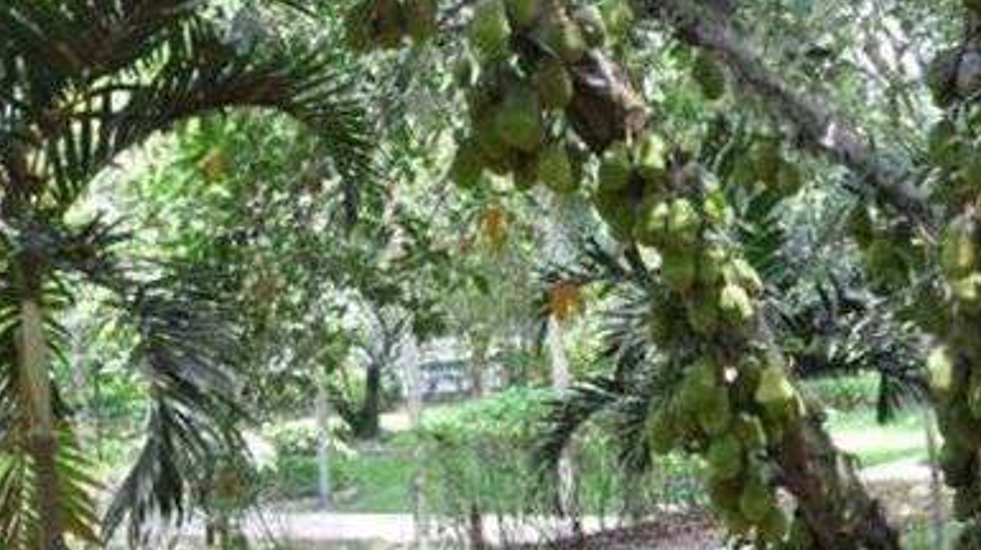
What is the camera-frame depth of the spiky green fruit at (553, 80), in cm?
253.9
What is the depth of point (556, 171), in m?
2.553
